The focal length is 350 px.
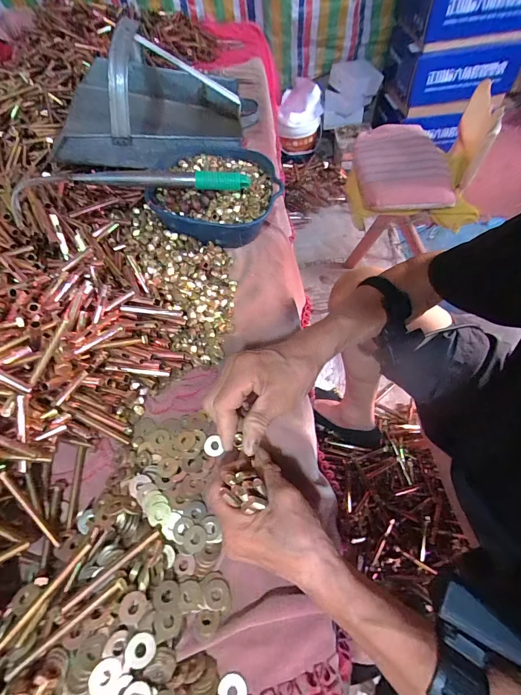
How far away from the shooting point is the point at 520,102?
5.416 feet

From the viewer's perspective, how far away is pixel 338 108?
1478 mm

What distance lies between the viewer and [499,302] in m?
0.382

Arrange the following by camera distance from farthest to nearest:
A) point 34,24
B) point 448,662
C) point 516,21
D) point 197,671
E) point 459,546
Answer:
point 516,21, point 34,24, point 459,546, point 197,671, point 448,662

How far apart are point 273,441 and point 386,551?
0.493 metres

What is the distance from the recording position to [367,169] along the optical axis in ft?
3.200

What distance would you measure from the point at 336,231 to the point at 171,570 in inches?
47.60

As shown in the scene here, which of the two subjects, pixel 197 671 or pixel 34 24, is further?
pixel 34 24

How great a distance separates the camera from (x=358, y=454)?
2.685ft

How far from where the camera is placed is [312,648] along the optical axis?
34.7cm

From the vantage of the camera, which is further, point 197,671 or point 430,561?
point 430,561

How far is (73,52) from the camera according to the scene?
92.2 cm

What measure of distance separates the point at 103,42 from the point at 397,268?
3.663 ft

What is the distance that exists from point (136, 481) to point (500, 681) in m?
0.367

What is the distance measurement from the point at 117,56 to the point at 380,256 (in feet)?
3.135

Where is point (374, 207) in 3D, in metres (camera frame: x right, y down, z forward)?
(0.319, -0.392, 0.934)

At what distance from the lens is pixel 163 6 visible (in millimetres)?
1155

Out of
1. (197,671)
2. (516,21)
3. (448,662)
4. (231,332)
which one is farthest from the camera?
(516,21)

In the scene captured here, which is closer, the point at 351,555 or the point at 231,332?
the point at 231,332

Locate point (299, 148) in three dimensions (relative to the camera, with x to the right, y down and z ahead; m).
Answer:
(0.178, -0.894, 1.497)

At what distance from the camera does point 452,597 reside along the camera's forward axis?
292 millimetres

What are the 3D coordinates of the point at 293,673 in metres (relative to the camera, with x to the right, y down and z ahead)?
(0.032, 0.301, 0.341)

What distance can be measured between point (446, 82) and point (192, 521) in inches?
65.15
